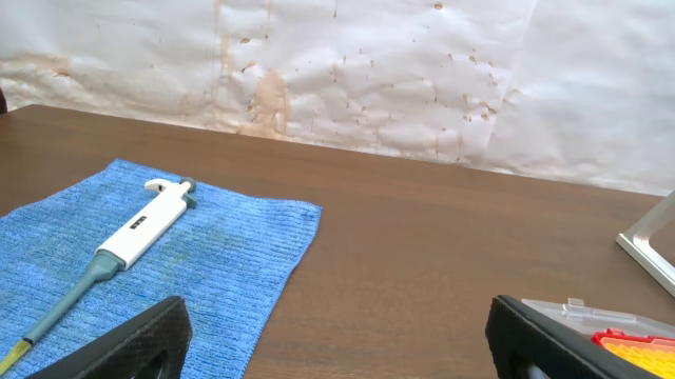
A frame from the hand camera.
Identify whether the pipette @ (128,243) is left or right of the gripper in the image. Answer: left
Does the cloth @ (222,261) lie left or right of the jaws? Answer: Left, I think.
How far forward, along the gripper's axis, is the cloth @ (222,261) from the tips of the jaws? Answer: Close to 0.192 meters.
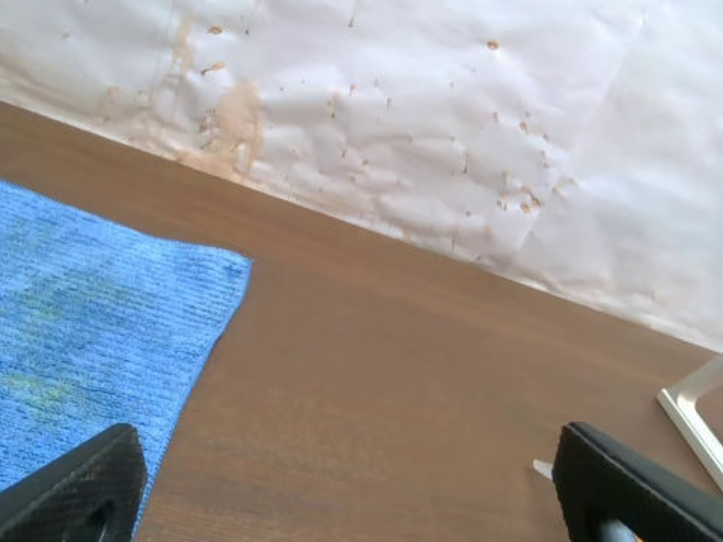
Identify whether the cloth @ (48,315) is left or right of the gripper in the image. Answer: left
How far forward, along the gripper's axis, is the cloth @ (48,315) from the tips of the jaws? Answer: Close to 0.191 meters.
